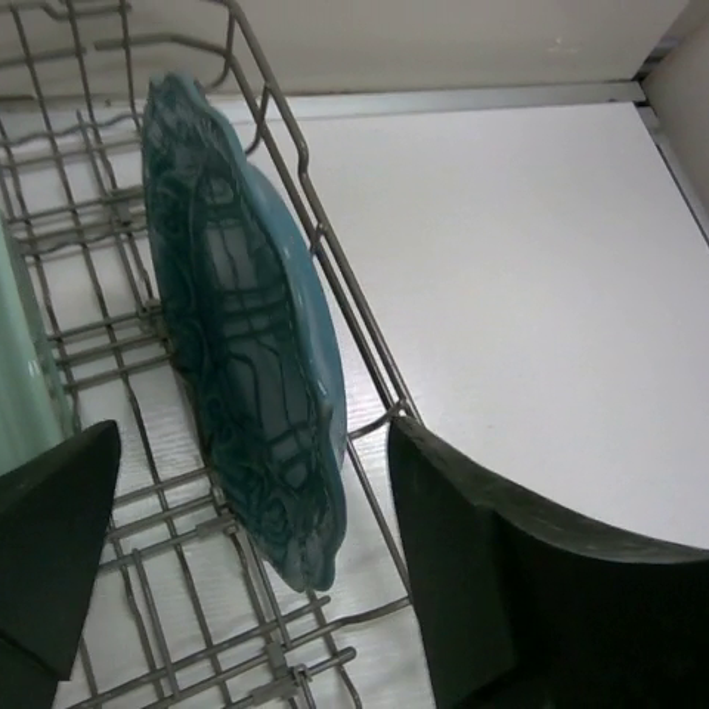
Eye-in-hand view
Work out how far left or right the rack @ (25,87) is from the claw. left by 15.0 cm
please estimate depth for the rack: about 36.7 cm
